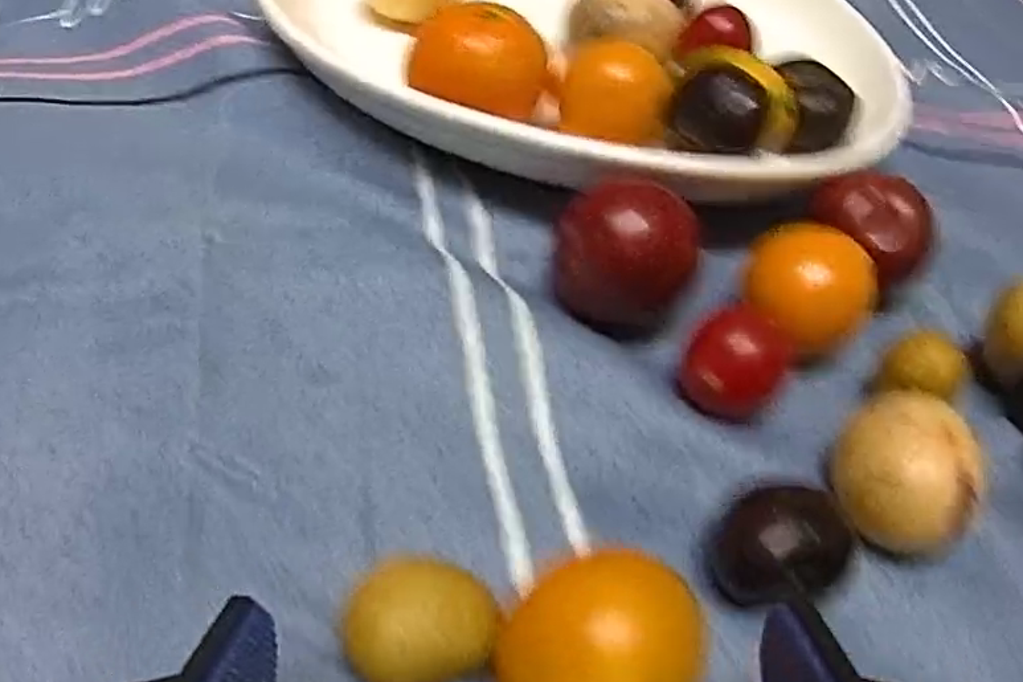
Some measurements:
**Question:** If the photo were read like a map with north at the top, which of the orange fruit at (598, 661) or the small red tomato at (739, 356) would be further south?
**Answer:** the orange fruit

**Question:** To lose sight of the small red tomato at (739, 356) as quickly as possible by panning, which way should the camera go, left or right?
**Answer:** left

